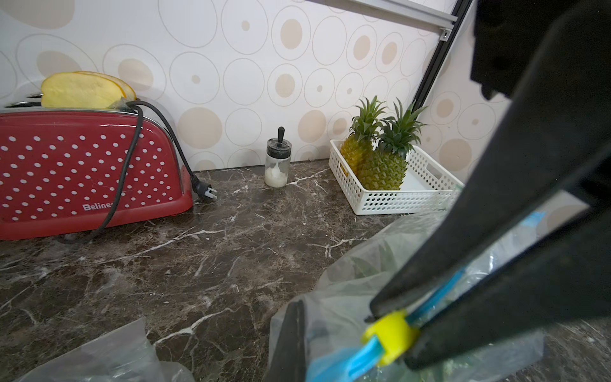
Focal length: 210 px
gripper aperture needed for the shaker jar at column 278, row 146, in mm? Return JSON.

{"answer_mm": 60}

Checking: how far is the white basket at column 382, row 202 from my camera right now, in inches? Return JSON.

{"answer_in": 21.1}

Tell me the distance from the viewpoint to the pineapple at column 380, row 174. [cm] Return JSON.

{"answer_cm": 52.9}

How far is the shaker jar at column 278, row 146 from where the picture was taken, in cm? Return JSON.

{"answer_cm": 52.3}

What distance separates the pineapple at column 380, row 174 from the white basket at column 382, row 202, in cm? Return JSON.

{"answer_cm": 6.6}

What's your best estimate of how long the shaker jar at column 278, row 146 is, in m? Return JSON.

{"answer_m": 0.152}

